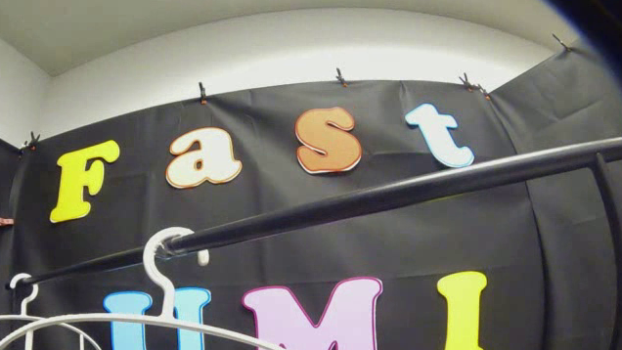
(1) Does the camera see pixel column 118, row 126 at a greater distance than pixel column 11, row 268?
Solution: yes
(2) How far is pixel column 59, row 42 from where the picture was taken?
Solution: 65.6in
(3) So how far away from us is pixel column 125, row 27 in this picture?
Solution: 71.5in
